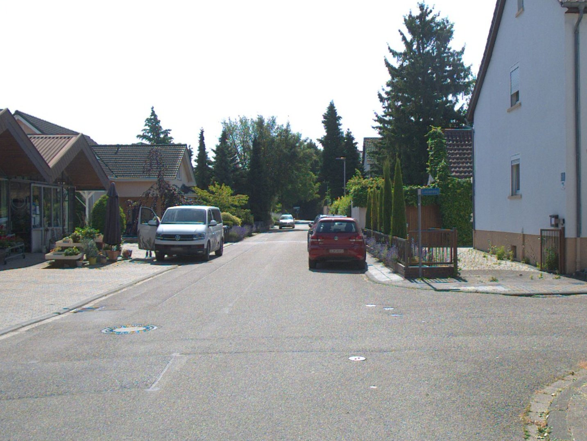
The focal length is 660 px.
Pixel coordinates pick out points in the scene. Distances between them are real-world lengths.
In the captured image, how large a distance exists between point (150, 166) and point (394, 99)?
2756cm

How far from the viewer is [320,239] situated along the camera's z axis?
63.8 feet

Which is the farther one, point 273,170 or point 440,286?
point 273,170

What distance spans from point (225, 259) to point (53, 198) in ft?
27.5

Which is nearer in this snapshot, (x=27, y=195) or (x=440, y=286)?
(x=440, y=286)

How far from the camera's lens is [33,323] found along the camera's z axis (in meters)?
10.7

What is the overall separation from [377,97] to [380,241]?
39.8 metres

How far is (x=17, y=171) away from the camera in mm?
23981

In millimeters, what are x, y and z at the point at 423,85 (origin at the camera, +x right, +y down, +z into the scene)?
(11282, -11139, 56767)

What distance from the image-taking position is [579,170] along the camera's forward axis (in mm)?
16136

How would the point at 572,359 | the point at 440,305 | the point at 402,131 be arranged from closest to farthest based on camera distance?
the point at 572,359
the point at 440,305
the point at 402,131

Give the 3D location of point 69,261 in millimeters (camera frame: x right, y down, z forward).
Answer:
(-7350, 1280, 22239)

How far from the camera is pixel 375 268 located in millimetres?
19368

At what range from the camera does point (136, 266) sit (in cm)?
2210

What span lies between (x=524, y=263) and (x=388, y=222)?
4.63m

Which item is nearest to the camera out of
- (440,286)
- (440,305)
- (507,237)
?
(440,305)

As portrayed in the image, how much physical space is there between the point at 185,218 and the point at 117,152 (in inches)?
1020

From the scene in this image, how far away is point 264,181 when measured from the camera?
66032 mm

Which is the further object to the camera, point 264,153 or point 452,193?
point 264,153

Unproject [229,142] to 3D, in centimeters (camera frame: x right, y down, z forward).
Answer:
(-669, -772, 6965)

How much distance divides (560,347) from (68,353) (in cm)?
584

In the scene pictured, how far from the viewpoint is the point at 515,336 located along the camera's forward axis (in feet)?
27.4

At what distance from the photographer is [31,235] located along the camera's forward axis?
26.1 meters
